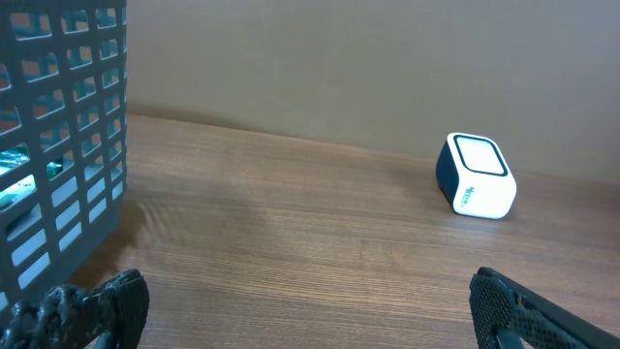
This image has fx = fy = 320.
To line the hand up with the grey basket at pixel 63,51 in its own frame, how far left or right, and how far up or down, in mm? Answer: left: 164 millimetres; up: 55 millimetres
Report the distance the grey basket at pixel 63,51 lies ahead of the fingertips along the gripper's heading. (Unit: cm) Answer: around 15 centimetres
